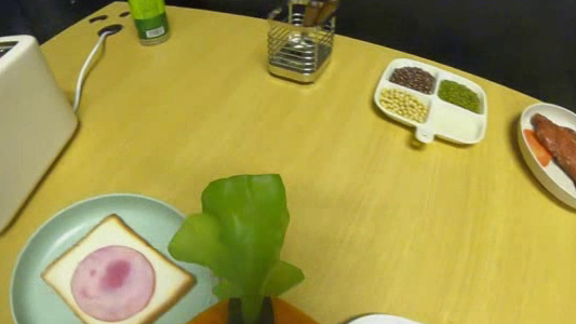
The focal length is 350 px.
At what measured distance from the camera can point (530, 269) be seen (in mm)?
296

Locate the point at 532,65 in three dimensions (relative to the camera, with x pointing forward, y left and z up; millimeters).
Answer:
(531, -468, 206)

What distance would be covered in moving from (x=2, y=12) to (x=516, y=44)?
132.4 centimetres

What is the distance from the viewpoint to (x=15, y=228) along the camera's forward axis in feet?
1.022

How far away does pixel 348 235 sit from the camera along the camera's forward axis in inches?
13.18

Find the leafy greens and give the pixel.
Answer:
(244,229)

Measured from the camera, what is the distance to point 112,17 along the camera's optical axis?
689 millimetres

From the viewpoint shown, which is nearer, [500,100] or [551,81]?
[500,100]

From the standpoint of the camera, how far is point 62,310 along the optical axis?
0.786 feet

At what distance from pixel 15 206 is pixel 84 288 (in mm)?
165

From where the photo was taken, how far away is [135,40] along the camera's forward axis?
597 mm

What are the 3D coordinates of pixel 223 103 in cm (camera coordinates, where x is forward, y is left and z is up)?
(46.9, 8.7, 9.2)

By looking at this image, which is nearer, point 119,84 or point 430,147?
point 430,147

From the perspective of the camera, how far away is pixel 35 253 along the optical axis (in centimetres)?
26.2

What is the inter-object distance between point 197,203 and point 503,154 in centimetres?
38.5

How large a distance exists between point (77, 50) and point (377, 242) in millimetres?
666

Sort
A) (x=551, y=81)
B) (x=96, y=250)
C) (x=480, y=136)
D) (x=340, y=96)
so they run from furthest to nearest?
(x=551, y=81)
(x=340, y=96)
(x=480, y=136)
(x=96, y=250)

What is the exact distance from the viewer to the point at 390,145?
1.366 ft
